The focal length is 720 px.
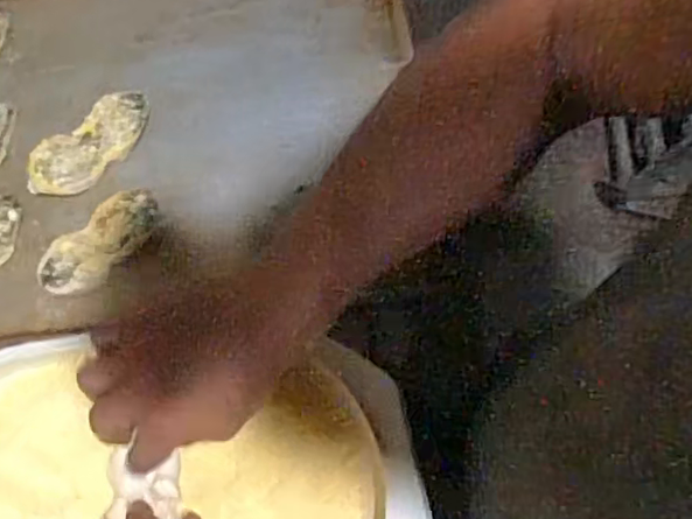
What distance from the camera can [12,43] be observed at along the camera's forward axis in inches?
23.45

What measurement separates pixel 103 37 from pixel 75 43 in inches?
0.99

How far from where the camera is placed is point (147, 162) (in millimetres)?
604

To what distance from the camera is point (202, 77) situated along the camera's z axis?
0.631 meters

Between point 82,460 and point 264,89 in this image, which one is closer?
point 82,460

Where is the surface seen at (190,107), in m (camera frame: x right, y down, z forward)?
(-0.136, -0.132, 0.624)

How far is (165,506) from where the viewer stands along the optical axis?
18.64 inches

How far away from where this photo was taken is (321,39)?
64.5 cm

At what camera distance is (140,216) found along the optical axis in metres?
0.533

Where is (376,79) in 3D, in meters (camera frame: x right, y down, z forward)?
(0.022, -0.150, 0.631)

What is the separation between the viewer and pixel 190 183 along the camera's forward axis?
60.6 centimetres

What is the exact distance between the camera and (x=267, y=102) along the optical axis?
633mm

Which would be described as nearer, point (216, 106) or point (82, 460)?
point (82, 460)

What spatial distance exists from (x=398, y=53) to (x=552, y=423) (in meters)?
0.342

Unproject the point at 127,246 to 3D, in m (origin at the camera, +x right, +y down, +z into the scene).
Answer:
(-0.166, -0.010, 0.532)

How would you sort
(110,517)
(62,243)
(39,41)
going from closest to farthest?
(110,517), (62,243), (39,41)

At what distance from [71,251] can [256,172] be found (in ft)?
0.567

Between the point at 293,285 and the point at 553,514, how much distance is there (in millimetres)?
217

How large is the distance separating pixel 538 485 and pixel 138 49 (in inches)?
18.51

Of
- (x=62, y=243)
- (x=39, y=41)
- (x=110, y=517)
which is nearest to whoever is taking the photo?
(x=110, y=517)

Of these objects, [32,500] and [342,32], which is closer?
[32,500]

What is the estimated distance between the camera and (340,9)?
647 mm

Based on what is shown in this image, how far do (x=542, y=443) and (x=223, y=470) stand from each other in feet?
0.692
